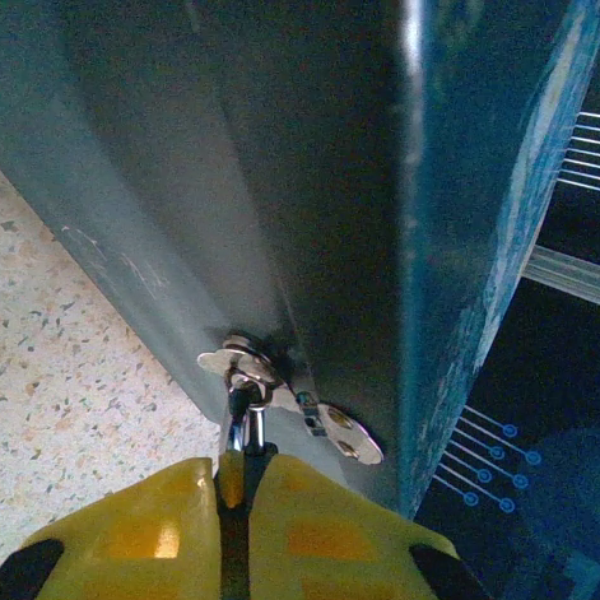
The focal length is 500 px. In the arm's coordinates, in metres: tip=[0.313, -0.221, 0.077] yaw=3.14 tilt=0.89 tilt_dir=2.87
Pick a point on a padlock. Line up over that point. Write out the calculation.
Padlock: at (247, 427)
Spot straight below the gripper: (39, 334)
Offset right in the image ≈ 0.008 m
Offset up in the image ≈ 0.008 m, after correcting for the viewing angle (in raw pixels, the point is below the landing spot)
Image right, in the arm's axes = (cos(yaw), sin(yaw)) = (cos(3.14), sin(3.14)) = (-1.000, 0.002)
Image up, in the arm's axes = (-sin(yaw), cos(yaw)) = (-0.002, -1.000)
Move = offset right * image right + offset up * image up = 0.008 * (-1.000, 0.002) + 0.008 * (-0.002, -1.000) = (-0.008, -0.008) m
Goal = tip + move = (0.313, -0.221) + (-0.008, -0.008) = (0.305, -0.229) m
Distance to move = sqrt((-0.008)^2 + (-0.008)^2) = 0.011 m
Lined up to begin with (within 0.02 m)? 0.011 < 0.02, so yes
